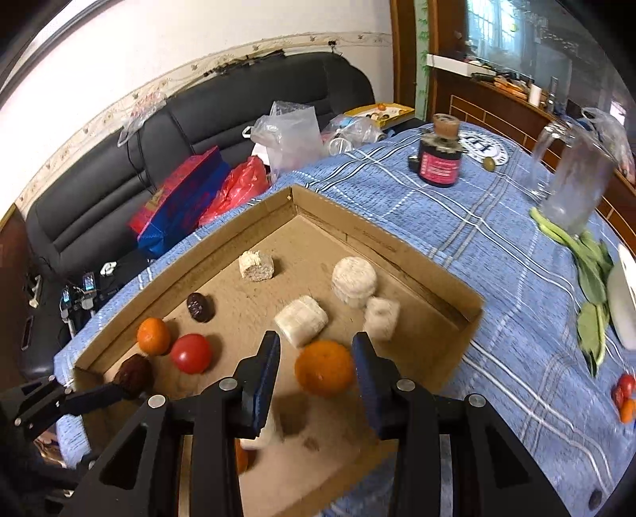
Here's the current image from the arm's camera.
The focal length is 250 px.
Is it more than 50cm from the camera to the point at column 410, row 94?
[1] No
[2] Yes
2
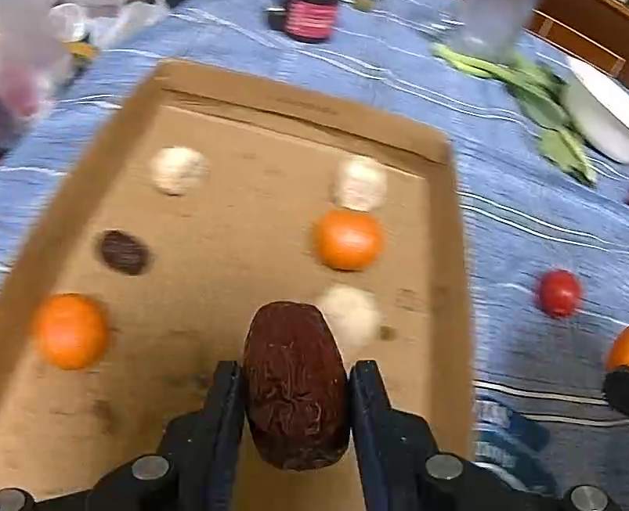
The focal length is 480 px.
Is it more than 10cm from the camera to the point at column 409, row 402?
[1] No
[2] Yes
2
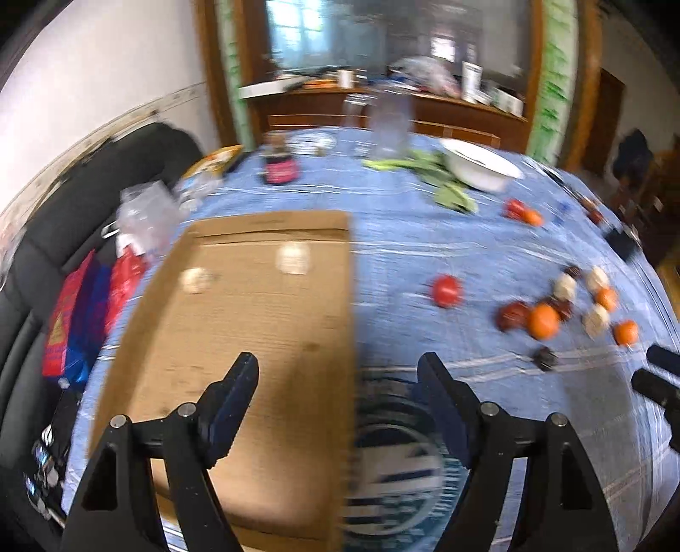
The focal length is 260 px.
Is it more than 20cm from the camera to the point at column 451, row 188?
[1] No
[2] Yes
2
